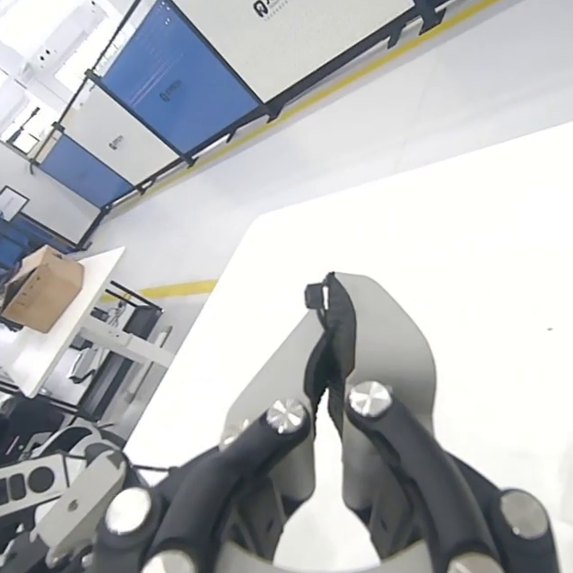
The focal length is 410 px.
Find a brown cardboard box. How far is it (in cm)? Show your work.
Position in the image: (46, 282)
Endpoints: (23, 325), (61, 254)
Apparent size = √((61 − 23)² + (325 − 254)²) = 81 px
Physical size ≈ 30.8 cm
Distance = focal length × physical size / apparent size = 410 × 30.8 / 81 = 155.9 cm
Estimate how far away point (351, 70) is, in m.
2.42
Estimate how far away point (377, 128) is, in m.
1.93
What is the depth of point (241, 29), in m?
2.49
